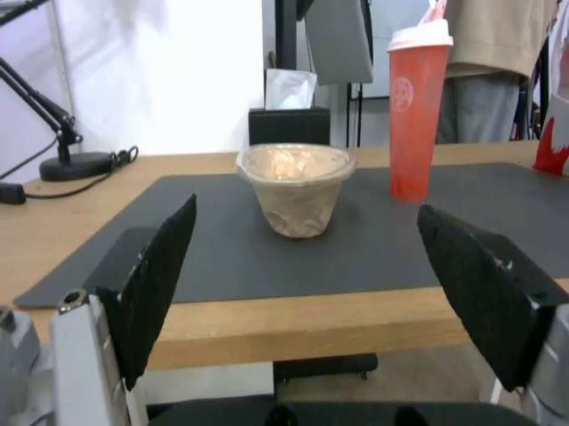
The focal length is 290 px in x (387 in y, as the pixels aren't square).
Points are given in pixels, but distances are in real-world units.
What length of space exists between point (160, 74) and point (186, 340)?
71.9 cm

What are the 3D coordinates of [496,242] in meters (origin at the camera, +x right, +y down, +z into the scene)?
(0.069, 0.007, 0.092)

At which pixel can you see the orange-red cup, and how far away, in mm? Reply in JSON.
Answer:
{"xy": [416, 119], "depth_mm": 406}

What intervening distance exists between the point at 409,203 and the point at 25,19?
959mm

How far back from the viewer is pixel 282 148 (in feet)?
1.508

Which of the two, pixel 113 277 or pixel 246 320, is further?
pixel 246 320

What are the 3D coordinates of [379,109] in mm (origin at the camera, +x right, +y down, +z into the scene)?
(950, -782, 2834)

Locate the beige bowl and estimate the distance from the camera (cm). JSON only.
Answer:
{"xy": [294, 190], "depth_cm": 28.3}

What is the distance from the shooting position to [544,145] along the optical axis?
0.557 metres

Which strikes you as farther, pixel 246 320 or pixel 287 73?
pixel 287 73

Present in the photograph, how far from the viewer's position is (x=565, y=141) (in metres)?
0.516

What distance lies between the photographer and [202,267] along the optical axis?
1.020 feet

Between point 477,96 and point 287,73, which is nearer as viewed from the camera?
point 287,73

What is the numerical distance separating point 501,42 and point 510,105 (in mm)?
178

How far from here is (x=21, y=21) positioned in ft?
2.359

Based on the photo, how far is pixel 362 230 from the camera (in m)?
0.371

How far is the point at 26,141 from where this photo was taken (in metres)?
0.780

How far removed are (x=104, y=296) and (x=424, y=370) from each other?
1.451 metres

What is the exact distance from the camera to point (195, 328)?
0.239 metres

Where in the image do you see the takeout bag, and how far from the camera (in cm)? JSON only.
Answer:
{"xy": [553, 142], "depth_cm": 53.5}
